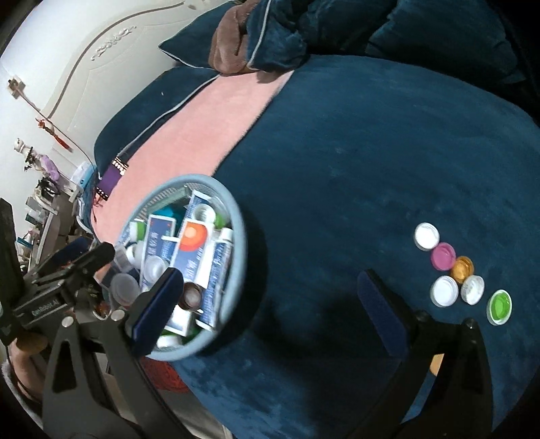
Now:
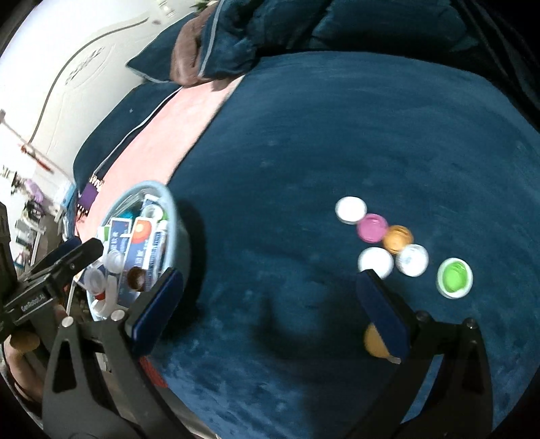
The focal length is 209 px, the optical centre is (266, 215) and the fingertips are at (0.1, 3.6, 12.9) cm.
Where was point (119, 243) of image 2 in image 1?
[160, 246]
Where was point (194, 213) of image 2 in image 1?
[250, 217]
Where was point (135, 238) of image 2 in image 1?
[184, 244]
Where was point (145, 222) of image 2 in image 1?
[199, 227]
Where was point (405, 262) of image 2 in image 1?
[467, 291]
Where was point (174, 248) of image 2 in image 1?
[242, 264]
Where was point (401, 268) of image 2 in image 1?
[463, 297]
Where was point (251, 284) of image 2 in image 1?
[321, 305]
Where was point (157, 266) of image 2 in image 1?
[220, 285]
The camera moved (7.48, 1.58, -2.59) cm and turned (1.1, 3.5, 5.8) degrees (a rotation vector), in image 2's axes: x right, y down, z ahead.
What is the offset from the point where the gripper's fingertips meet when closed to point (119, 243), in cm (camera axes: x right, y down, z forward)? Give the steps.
Same point in image 1: (160, 246)
Lens distortion: too large to triangulate
Depth by eye ≈ 24.6 cm
Right of the camera ≈ -21.3 cm
Down from the camera ≈ 4.0 cm
Offset = (right, down, depth) - fingertips = (-21.3, 4.0, 24.6) - (0.1, 3.6, 12.9) = (-21.4, 0.4, 11.7) cm
Would the fingertips close on that exact spot? no
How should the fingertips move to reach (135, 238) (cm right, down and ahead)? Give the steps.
Same point in image 1: (184, 244)
Lens distortion: too large to triangulate
Depth by eye ≈ 23.6 cm
Right of the camera ≈ -17.4 cm
Down from the camera ≈ 3.1 cm
Offset = (right, down, depth) - fingertips = (-17.4, 3.1, 23.6) - (0.1, 3.6, 12.9) = (-17.5, -0.5, 10.7) cm
Would the fingertips close on that exact spot? no
